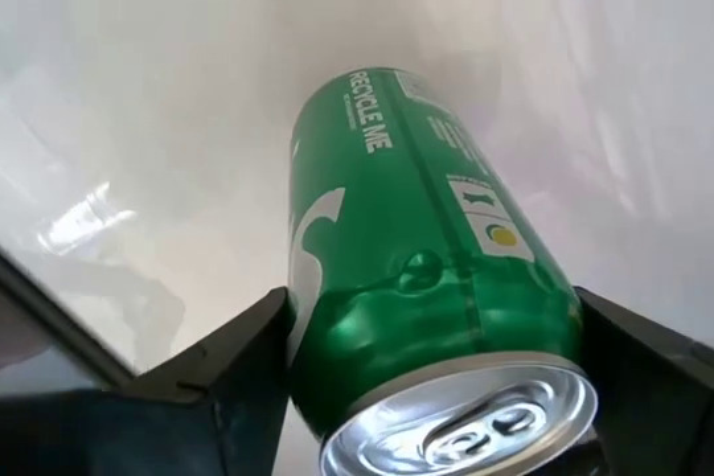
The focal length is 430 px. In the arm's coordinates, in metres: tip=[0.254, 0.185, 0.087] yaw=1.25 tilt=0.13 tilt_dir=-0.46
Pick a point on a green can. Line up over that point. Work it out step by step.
Green can: at (411, 238)
Going straight down, the gripper lands at: (437, 308)
Gap right in the picture: about -0.008 m
Gap up in the picture: about 0.030 m
Picture right, in the arm's axes = (cos(yaw), sin(yaw)) = (cos(1.25), sin(1.25)) = (0.315, 0.949)
Picture up, in the arm's axes = (-sin(yaw), cos(yaw)) = (-0.949, 0.315)
Move = gap right * picture right + gap up * picture up = -0.008 * (0.315, 0.949) + 0.030 * (-0.949, 0.315) = (-0.031, 0.002) m
Goal = tip + move = (0.254, 0.185) + (-0.031, 0.002) = (0.223, 0.187) m
Distance to move = sqrt((-0.031)^2 + 0.002^2) = 0.031 m
Lined up already (within 0.02 m)? 0.031 >= 0.02, so no
